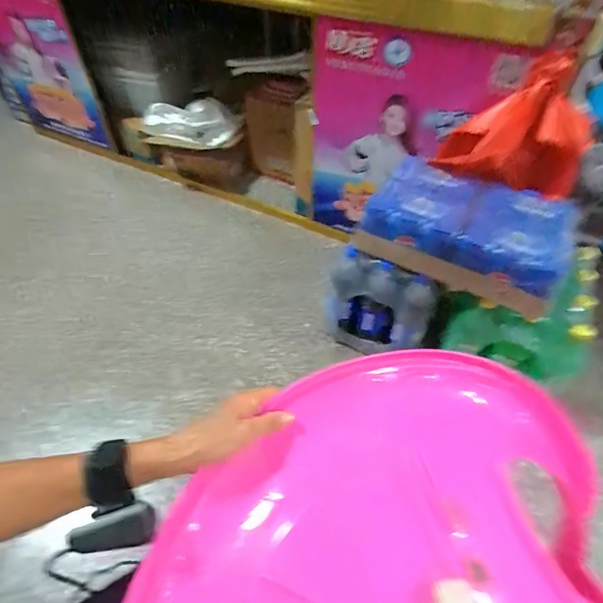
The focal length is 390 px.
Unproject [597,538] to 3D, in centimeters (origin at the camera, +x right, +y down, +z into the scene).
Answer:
(55.7, 44.6, 74.3)

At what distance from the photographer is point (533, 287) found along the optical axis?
27.71 inches

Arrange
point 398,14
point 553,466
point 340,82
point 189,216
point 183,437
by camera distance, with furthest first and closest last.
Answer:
point 189,216, point 340,82, point 398,14, point 553,466, point 183,437

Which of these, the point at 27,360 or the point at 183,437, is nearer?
the point at 183,437

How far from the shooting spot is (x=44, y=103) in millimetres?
1588

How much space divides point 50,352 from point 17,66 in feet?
4.36

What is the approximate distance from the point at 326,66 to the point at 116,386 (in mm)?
918

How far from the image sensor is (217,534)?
0.38 meters

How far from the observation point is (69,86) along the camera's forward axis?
145.2cm

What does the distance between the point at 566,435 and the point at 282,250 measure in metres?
1.00

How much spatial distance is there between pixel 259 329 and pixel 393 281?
1.326ft

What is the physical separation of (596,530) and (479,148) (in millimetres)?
762

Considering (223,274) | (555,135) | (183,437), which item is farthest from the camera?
(223,274)

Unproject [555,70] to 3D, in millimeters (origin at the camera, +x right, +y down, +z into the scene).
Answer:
(442, -402, 685)

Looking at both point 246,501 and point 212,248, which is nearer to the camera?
point 246,501

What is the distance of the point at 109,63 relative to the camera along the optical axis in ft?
4.52

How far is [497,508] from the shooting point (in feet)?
1.32

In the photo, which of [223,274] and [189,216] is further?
[189,216]

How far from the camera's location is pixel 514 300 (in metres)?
0.74

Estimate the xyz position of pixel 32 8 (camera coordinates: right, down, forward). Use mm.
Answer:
(-975, -1063, 1432)

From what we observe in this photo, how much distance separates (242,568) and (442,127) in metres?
0.94

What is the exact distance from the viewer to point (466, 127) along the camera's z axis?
783mm

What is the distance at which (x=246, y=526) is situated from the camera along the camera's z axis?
38.3cm
